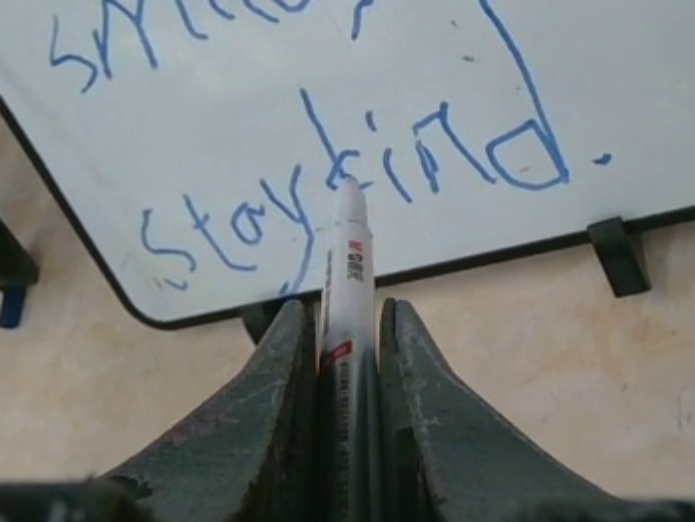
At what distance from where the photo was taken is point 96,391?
1.511 ft

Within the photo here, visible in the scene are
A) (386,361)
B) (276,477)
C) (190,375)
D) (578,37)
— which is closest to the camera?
(276,477)

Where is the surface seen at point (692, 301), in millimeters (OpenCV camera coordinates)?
(129, 15, 321)

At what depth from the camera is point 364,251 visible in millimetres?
181

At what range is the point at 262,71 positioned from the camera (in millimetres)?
323

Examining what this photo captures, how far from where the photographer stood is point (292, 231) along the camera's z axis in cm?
36.2

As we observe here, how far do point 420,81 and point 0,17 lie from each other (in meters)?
0.176

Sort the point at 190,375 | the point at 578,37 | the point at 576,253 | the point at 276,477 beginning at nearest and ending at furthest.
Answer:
the point at 276,477 < the point at 578,37 < the point at 576,253 < the point at 190,375

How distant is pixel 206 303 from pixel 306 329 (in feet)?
0.915

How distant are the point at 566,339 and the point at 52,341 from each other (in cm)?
29.3

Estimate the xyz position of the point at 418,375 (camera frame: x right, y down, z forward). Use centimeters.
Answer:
(0.9, 1.4, 10.9)

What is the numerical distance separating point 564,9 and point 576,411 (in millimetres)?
150

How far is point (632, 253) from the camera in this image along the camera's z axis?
1.012ft

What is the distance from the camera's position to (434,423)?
0.093 meters

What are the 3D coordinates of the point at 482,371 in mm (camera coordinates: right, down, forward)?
(55, 44, 354)

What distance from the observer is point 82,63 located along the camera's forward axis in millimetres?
348

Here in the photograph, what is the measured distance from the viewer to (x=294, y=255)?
369 millimetres

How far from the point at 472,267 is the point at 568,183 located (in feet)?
0.184

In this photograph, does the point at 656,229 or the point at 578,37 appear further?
the point at 656,229

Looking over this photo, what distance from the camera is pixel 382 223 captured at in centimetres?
34.5

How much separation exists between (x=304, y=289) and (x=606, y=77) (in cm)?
16.0

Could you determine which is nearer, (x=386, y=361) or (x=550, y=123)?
(x=386, y=361)
